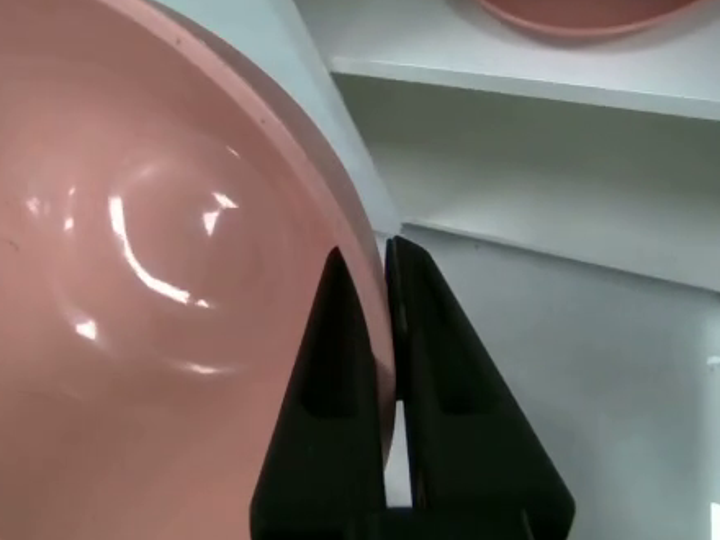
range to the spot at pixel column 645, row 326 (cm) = 59.2
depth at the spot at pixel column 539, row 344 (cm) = 61.7
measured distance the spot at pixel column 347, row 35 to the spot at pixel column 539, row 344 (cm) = 43.0
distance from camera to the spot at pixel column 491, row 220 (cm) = 54.3
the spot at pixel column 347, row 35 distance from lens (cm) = 31.3
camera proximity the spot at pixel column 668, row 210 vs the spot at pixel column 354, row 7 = spot at pixel column 354, row 7
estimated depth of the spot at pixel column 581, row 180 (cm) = 52.1
